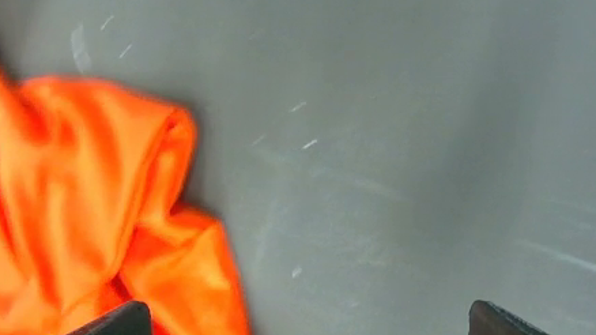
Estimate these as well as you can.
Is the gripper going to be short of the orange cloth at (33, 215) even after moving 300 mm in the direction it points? no
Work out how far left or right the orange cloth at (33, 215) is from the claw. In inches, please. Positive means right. -7.1
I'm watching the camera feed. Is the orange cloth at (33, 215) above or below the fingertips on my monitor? above
